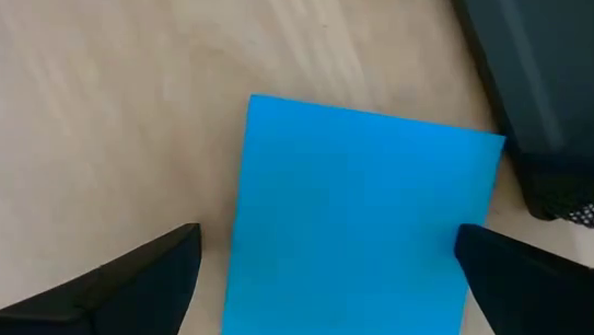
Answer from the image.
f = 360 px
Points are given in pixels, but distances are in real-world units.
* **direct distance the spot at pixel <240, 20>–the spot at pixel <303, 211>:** 0.053 metres
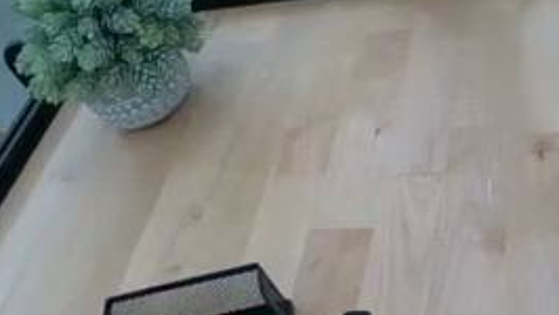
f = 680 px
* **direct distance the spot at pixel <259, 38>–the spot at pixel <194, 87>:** 0.079 metres
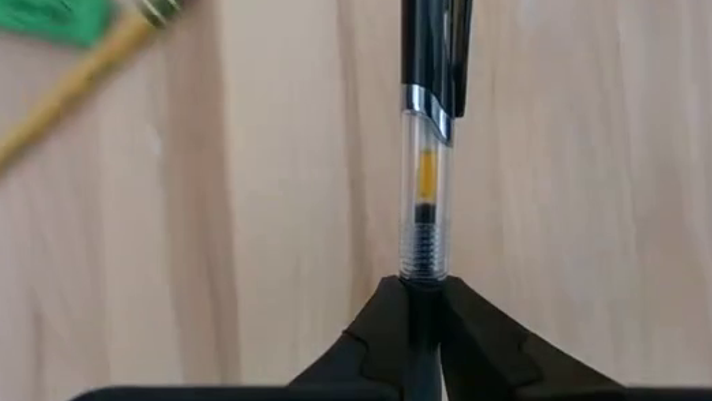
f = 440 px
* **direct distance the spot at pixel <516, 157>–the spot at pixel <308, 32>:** 0.083 metres
